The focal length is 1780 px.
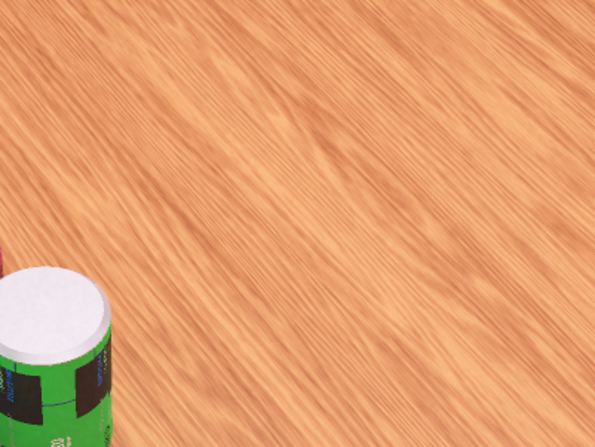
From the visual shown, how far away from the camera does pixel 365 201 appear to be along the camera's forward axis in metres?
1.209

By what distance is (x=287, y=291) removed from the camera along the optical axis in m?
1.142

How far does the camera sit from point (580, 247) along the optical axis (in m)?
1.190

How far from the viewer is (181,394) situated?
107.3 cm

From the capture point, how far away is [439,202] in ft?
3.978

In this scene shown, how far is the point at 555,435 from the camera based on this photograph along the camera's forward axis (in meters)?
1.070

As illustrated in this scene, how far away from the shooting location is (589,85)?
4.314 ft

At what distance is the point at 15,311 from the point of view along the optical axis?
96.4cm
